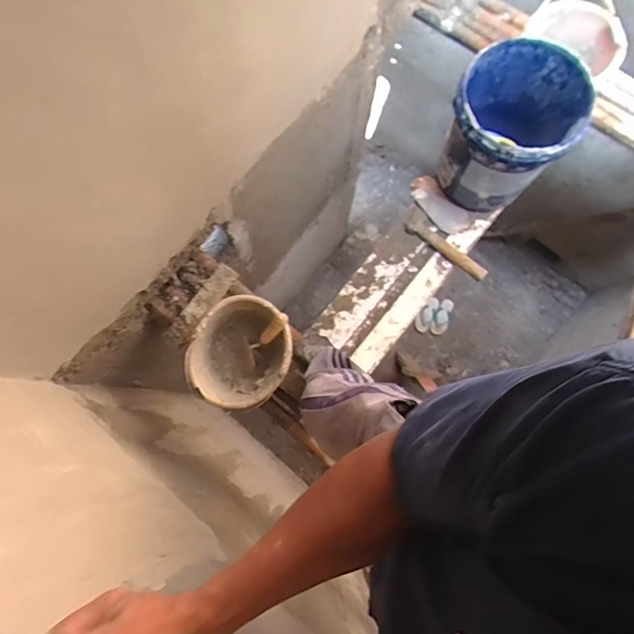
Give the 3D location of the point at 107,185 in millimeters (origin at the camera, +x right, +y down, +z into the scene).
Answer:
(-370, -233, 803)

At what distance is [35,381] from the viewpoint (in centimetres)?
102.8

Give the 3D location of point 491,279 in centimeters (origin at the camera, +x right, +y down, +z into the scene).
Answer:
(99.7, -21.3, 260.0)

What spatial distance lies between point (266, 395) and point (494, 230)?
1.911m

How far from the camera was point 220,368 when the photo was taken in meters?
1.242

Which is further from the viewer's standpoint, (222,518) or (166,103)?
(222,518)

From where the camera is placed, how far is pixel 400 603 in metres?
0.383

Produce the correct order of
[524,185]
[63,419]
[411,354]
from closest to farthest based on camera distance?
[63,419] → [524,185] → [411,354]

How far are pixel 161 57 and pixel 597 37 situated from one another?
1032 mm

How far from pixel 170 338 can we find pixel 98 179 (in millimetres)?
556

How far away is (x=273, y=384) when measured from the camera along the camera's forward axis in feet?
3.622

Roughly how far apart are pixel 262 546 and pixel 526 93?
1132mm

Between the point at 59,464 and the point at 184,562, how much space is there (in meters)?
0.296

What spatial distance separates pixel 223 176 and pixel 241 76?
264 millimetres

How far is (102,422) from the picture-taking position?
1.112 m

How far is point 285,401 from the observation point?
1254mm

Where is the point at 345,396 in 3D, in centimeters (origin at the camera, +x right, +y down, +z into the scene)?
(4.6, 12.7, 72.8)

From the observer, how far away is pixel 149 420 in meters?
1.412

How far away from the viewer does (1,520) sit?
0.617 metres

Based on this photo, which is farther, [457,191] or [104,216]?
[457,191]

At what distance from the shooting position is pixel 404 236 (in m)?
1.223

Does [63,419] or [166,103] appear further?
[63,419]

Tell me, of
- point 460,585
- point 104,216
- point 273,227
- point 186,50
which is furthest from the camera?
point 273,227
